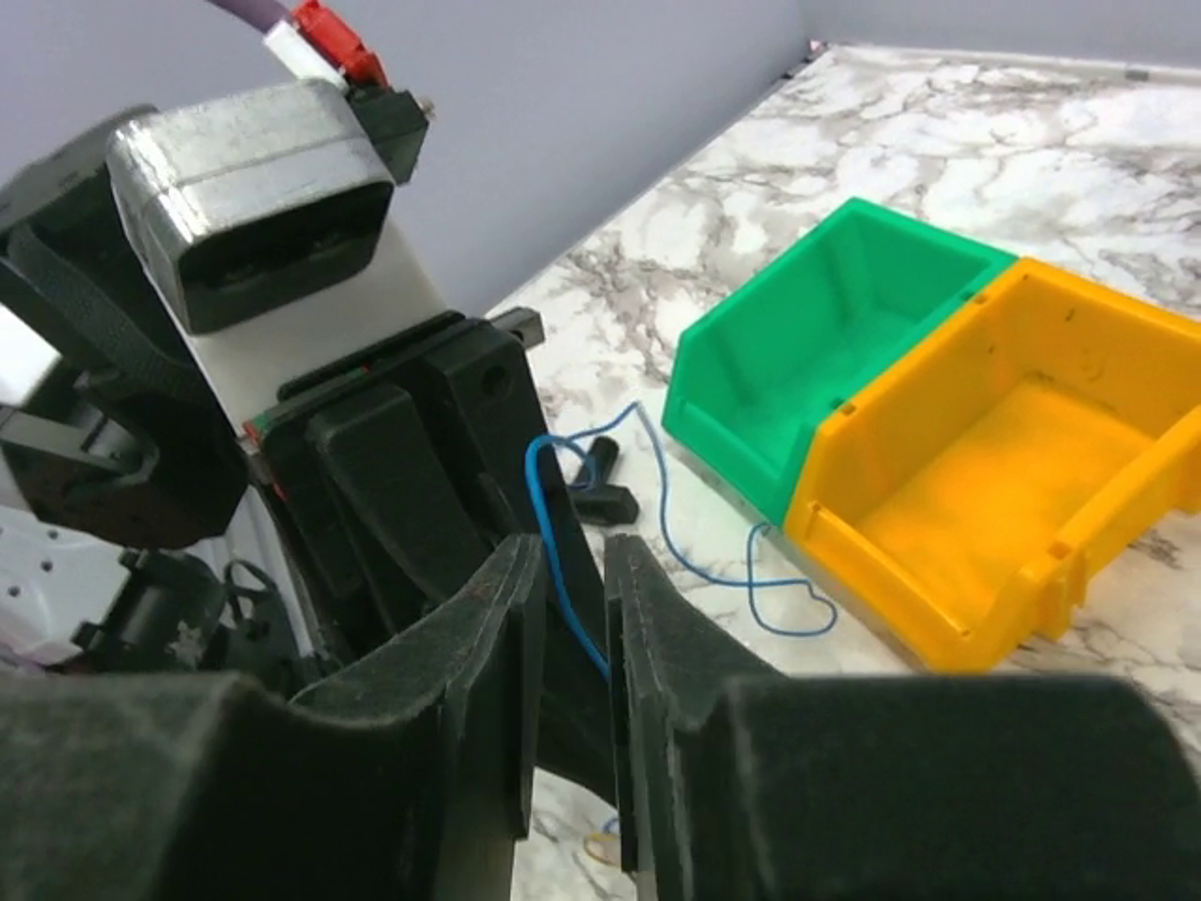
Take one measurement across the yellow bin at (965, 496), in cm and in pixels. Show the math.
Real span ≈ 12.6 cm
Opposite edges: (918, 347), (1110, 559)
Apparent span = sqrt((1110 - 918)^2 + (559 - 347)^2) = 286 px
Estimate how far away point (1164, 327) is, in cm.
31.3
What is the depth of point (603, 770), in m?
0.17
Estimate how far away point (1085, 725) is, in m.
0.03
